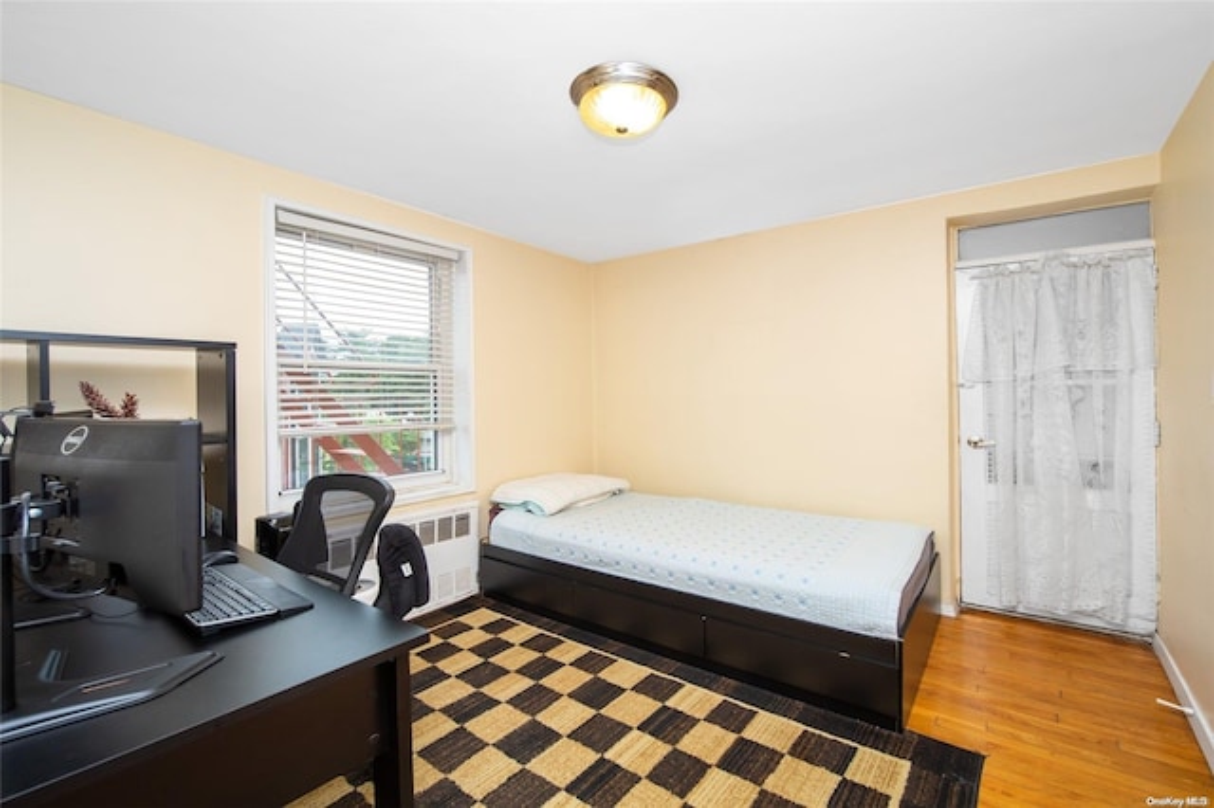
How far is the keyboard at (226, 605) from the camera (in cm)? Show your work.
Edge pixels: (206, 568), (277, 616)
Physical size ≈ 20.6 cm
Apparent size = √((277 − 206)² + (616 − 568)²) = 86 px
Focal length ≈ 530 px
Depth = focal length × physical size / apparent size = 530 × 20.6 / 86 = 127.0 cm
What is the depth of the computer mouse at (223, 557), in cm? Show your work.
Edge pixels: (203, 560), (238, 555)
Physical size ≈ 11.4 cm
Apparent size = √((238 − 203)² + (560 − 555)²) = 35 px
Depth = focal length × physical size / apparent size = 530 × 11.4 / 35 = 172.6 cm
